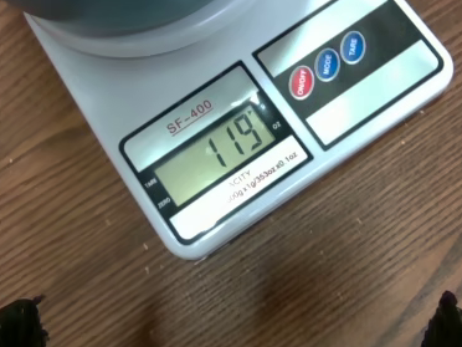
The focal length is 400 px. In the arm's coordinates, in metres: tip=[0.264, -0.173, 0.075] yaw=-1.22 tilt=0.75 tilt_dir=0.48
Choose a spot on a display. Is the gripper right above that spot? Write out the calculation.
Display: pixel (232, 141)
Spot straight below the gripper: (262, 314)
Error right in the image ≈ -0.011 m
Error up in the image ≈ 0.072 m
Image right, in the arm's axes = (cos(yaw), sin(yaw)) = (cos(-1.22), sin(-1.22)) = (0.344, -0.939)
Image up, in the arm's axes = (-sin(yaw), cos(yaw)) = (0.939, 0.344)
Move = error right × image right + error up × image up = -0.011 × (0.344, -0.939) + 0.072 × (0.939, 0.344) = (0.064, 0.035) m
Goal = tip + move = (0.264, -0.173) + (0.064, 0.035) = (0.328, -0.138) m
Length of the move = √(0.064² + 0.035²) = 0.073 m
Lined up (within 0.02 m)? 0.073 ≥ 0.02, so no
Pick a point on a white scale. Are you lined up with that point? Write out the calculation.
White scale: pixel (235, 98)
Spot straight below the gripper: (262, 314)
Error right in the image ≈ -0.010 m
Error up in the image ≈ 0.091 m
Image right, in the arm's axes = (cos(yaw), sin(yaw)) = (cos(-1.22), sin(-1.22)) = (0.344, -0.939)
Image up, in the arm's axes = (-sin(yaw), cos(yaw)) = (0.939, 0.344)
Move = error right × image right + error up × image up = -0.010 × (0.344, -0.939) + 0.091 × (0.939, 0.344) = (0.082, 0.041) m
Goal = tip + move = (0.264, -0.173) + (0.082, 0.041) = (0.346, -0.132) m
Length of the move = √(0.082² + 0.041²) = 0.092 m
Lined up (within 0.02 m)? 0.092 ≥ 0.02, so no
